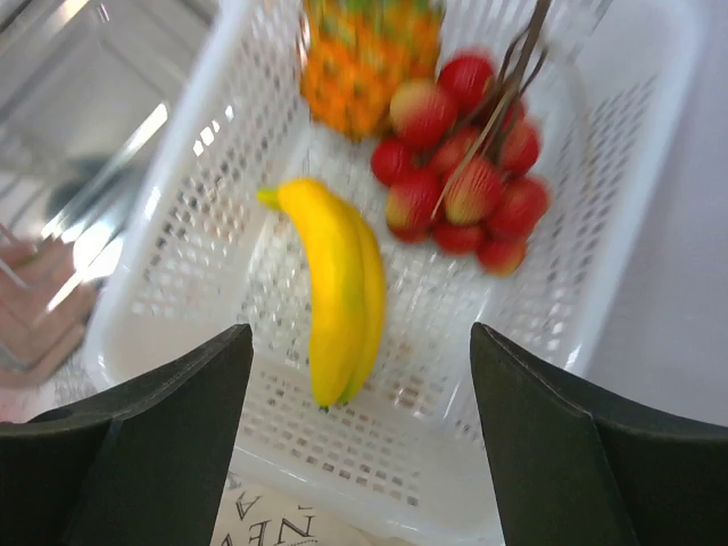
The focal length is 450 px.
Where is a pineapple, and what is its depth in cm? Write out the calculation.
Pixel: (364, 57)
Edges: (302, 70), (433, 70)
Size in the image = 433 − 302 = 131 px
True size ≈ 7.9 cm
Distance from the camera = focal length × true size / size in the image = 450 × 7.9 / 131 = 27.1 cm
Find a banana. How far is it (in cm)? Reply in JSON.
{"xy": [336, 284], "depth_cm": 27.1}
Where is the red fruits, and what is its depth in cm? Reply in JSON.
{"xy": [466, 170], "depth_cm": 24.9}
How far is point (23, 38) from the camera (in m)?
0.374
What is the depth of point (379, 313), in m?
0.292
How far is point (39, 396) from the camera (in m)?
0.358
